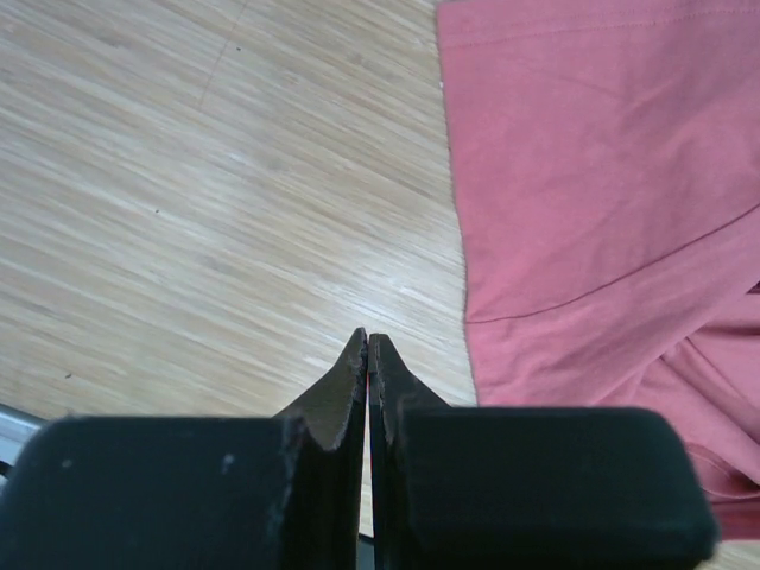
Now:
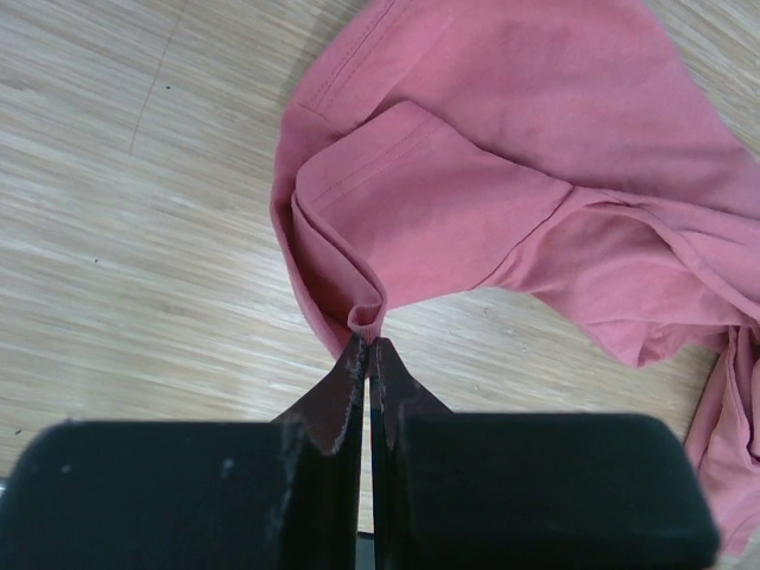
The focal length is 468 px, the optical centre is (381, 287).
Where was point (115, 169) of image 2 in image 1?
[184, 123]
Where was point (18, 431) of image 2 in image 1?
[68, 375]
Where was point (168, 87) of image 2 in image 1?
[238, 49]
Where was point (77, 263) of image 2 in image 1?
[140, 211]
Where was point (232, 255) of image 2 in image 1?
[280, 216]
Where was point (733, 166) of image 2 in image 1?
out of view
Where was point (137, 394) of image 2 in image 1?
[177, 352]
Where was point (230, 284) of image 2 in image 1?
[276, 246]
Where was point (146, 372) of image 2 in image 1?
[188, 329]
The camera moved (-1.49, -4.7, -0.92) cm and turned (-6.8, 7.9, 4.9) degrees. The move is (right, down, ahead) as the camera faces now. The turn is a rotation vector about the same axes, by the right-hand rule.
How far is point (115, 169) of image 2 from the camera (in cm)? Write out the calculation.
In image 1: (184, 123)
Lens distortion: small
With the camera's turn undone = (184, 123) rotated by (6.8, -7.9, -4.9) degrees = (72, 65)
Disparity in y = 65 − 169 = -104 px
Pixels from centre = 65 − 287 = -222 px
Depth = (focal length × move down − pixels from centre × move ahead) / disparity = (468 × (-4.7) − (-222) × (-0.92)) / (-104) = (-2199.6 − 204.24) / (-104) = -2403.84 / (-104) = 23.1 cm
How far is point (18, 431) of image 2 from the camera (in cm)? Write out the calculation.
In image 1: (68, 375)
Lens distortion: small
With the camera's turn undone = (68, 375) rotated by (6.8, -7.9, -4.9) degrees = (-20, 356)
Disparity in y = 356 − 431 = -75 px
Pixels from centre = 356 − 287 = 69 px
Depth = (focal length × move down − pixels from centre × move ahead) / disparity = (468 × (-4.7) − 69 × (-0.92)) / (-75) = (-2199.6 − (-63.48)) / (-75) = -2136.12 / (-75) = 28.5 cm
